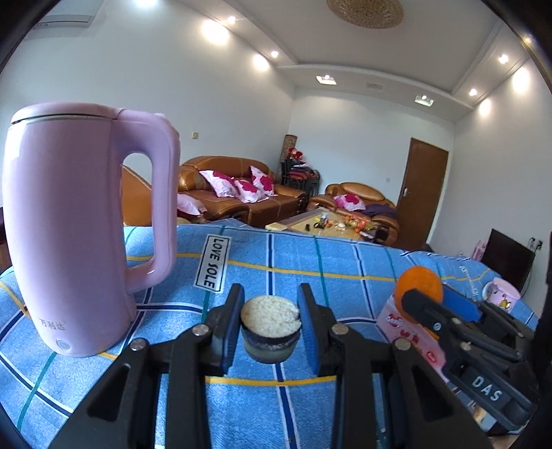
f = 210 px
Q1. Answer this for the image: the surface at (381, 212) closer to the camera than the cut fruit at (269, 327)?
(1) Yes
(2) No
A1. (2) No

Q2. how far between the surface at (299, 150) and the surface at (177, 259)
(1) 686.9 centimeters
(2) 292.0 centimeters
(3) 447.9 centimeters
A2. (3) 447.9 centimeters

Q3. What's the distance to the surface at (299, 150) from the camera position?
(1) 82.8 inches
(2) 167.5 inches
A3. (2) 167.5 inches

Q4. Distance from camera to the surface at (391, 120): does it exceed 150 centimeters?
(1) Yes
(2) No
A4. (1) Yes

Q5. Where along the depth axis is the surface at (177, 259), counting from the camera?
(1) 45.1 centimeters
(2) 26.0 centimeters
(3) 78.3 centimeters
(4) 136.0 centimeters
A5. (2) 26.0 centimeters

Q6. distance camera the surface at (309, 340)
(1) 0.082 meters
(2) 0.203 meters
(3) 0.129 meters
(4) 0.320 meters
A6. (1) 0.082 meters

